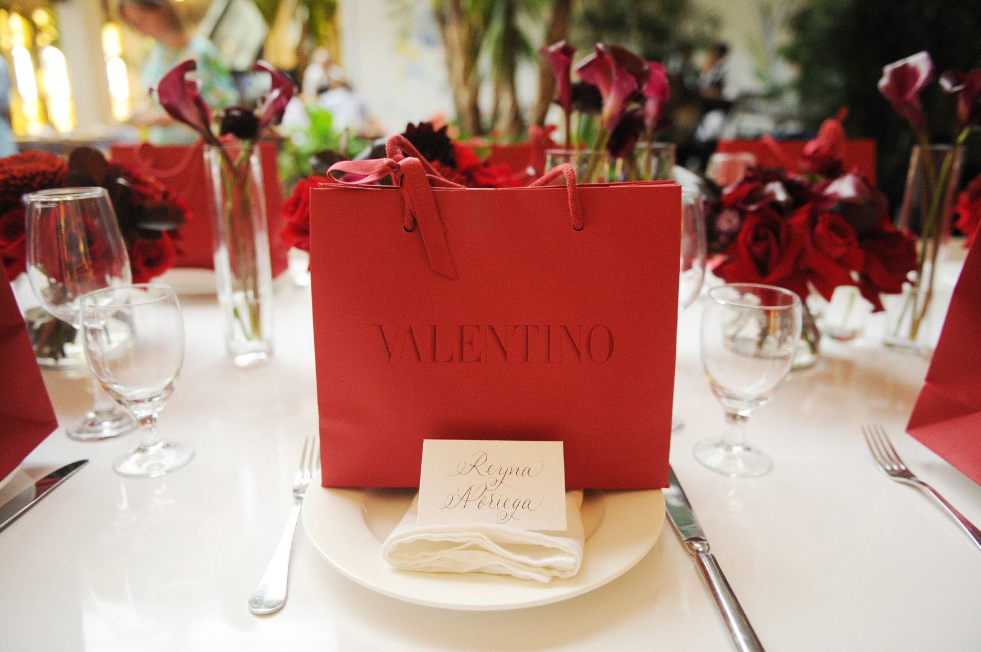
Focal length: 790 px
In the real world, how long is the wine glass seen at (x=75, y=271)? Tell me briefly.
Maybe 23.3 cm.
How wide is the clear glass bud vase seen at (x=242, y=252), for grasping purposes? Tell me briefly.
Approximately 5.7 cm.
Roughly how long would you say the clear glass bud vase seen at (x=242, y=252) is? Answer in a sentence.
I'd say 24.4 cm.
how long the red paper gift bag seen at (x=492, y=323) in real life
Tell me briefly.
About 24.6 cm.
